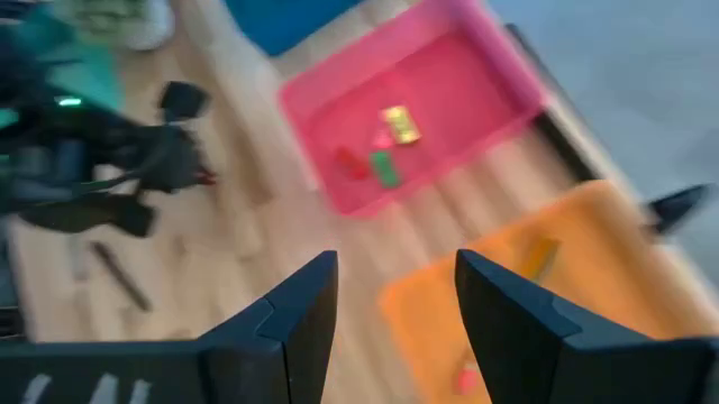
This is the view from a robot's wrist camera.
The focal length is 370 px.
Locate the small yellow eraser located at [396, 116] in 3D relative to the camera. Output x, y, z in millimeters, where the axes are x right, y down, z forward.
(37, -109, 455)

